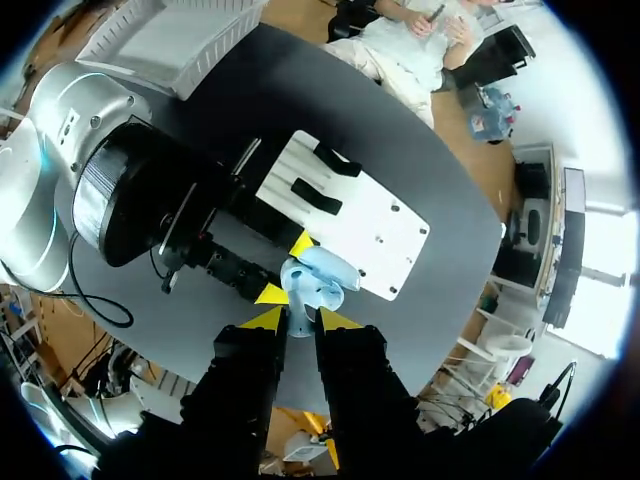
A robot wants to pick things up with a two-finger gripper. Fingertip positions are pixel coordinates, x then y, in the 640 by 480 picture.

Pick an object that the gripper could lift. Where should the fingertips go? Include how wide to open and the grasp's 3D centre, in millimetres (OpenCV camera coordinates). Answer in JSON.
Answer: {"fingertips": [[326, 173], [339, 151]], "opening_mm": 41, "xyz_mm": [35, -102, 292]}

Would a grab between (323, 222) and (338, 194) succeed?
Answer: Yes

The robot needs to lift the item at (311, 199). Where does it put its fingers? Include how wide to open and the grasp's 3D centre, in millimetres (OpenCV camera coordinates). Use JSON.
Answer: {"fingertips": [[304, 210], [320, 184]], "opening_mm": 43, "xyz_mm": [6, -50, 291]}

